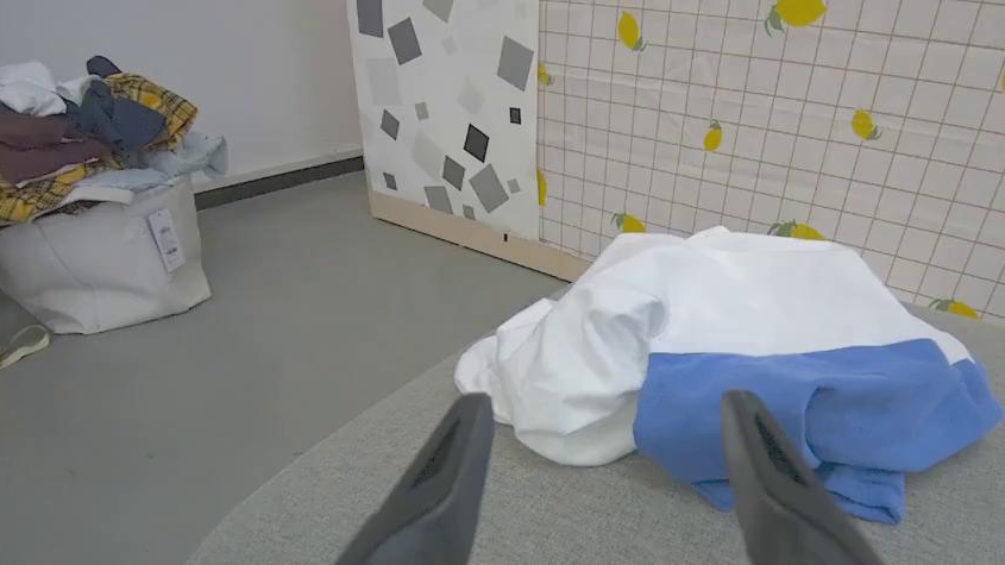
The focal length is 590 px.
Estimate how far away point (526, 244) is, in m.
1.373
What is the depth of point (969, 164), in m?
0.839
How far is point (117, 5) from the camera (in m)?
1.334
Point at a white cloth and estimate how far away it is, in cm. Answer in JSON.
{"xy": [732, 293], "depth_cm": 31.1}
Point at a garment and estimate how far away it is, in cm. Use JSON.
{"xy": [29, 144], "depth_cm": 92.5}
